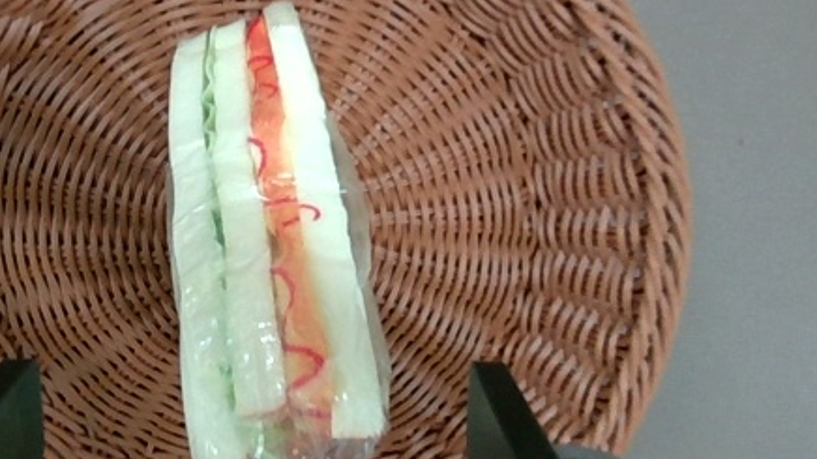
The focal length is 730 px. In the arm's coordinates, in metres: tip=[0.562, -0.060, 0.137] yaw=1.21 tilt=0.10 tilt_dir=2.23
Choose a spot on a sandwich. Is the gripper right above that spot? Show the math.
Sandwich: pixel (268, 263)
Where the gripper would land: (261, 348)
Offset right in the image ≈ 0.002 m
Offset up in the image ≈ 0.017 m
Image right, in the arm's axes = (cos(yaw), sin(yaw)) = (cos(1.21), sin(1.21)) = (0.353, 0.936)
Image up, in the arm's axes = (-sin(yaw), cos(yaw)) = (-0.936, 0.353)
Move = offset right · image right + offset up · image up = 0.002 · (0.353, 0.936) + 0.017 · (-0.936, 0.353) = (-0.015, 0.008) m
New position = tip + move = (0.562, -0.060) + (-0.015, 0.008) = (0.547, -0.052) m
Distance to move = √((-0.015)² + 0.008²) = 0.017 m
Lined up (within 0.02 m)? 0.017 < 0.02, so yes
